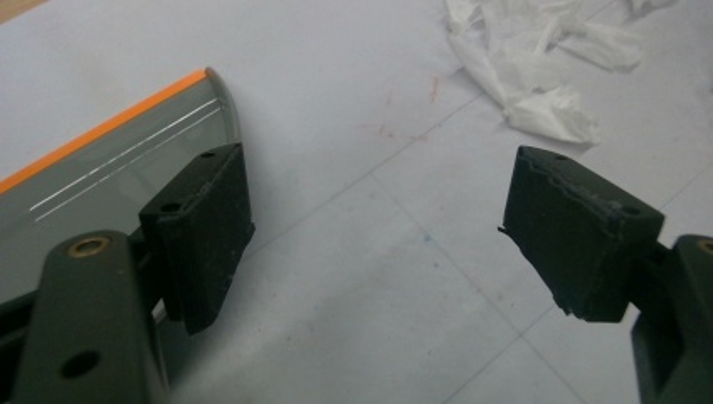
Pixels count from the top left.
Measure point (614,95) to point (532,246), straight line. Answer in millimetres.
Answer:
About 130 millimetres.
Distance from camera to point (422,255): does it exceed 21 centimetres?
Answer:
No.
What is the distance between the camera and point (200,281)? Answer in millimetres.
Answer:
About 77 millimetres.
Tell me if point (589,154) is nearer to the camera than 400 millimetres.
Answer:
Yes.
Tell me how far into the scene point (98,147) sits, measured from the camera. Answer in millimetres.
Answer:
About 205 millimetres.
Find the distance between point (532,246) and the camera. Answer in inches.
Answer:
About 3.8 inches.
